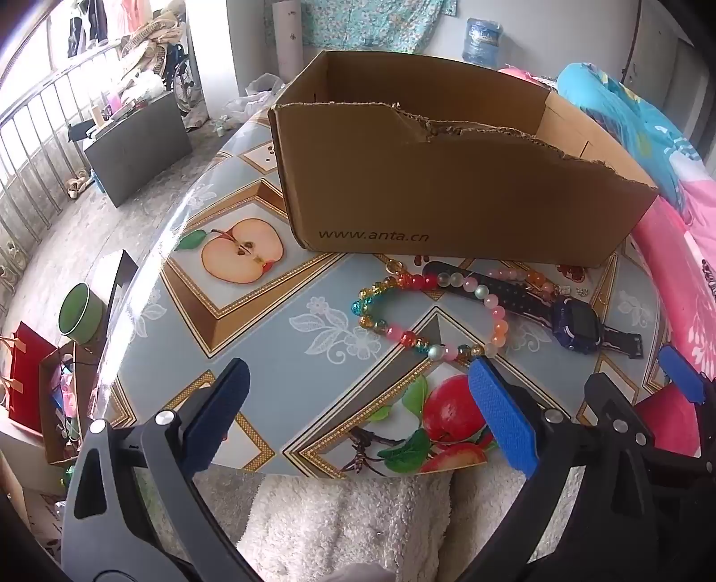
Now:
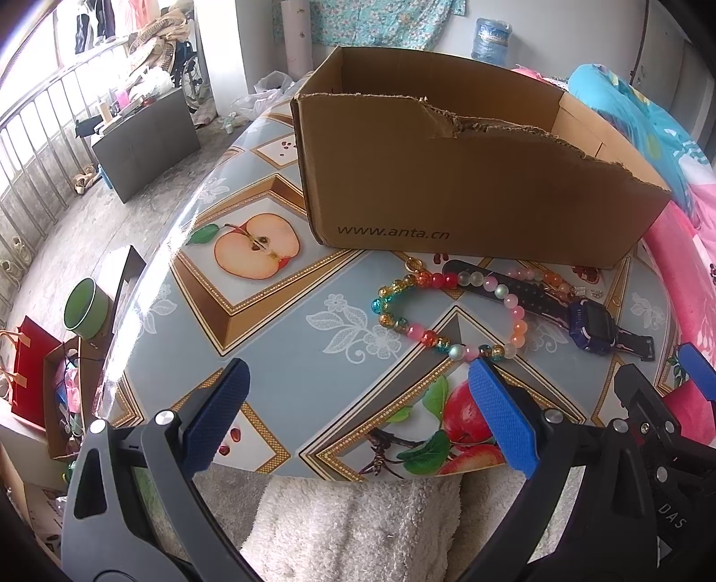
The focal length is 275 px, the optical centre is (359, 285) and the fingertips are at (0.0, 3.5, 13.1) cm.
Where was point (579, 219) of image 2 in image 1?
[561, 219]
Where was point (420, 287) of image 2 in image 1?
[400, 289]
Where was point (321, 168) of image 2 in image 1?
[300, 175]
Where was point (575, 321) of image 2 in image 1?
[558, 320]
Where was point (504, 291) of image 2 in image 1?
[484, 291]
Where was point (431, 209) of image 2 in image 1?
[408, 212]
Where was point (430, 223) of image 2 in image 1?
[410, 226]
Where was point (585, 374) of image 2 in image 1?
[570, 373]
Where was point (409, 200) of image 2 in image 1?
[386, 205]
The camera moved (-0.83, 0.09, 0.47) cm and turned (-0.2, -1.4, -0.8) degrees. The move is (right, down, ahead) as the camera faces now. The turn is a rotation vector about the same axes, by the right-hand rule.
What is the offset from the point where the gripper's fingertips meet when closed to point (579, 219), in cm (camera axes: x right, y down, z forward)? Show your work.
Match in image 1: (561, 219)
Lens distortion: too large to triangulate
Estimated depth ≈ 15.1 cm
Right of the camera ≈ 16.2 cm
Down from the camera ≈ -4.9 cm
Offset = (right, down, depth) − fingertips = (16.2, -4.9, 15.1) − (0.0, 3.5, 13.1) = (16.2, -8.4, 2.0) cm
Would closing now pinch that exact spot? no
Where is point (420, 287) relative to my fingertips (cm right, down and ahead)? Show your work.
Match in image 1: (400, 289)
Lens distortion: too large to triangulate
Estimated depth ≈ 18.5 cm
Right of the camera = (x − centre x) × depth / focal length = (420 − 359) × 18.5 / 275 = 4.1 cm
Down from the camera = (y − centre y) × depth / focal length = (287 − 285) × 18.5 / 275 = 0.1 cm
Offset = (right, down, depth) − fingertips = (4.1, 0.1, 18.5) − (0.0, 3.5, 13.1) = (4.1, -3.4, 5.4) cm
Would closing now pinch that exact spot? no
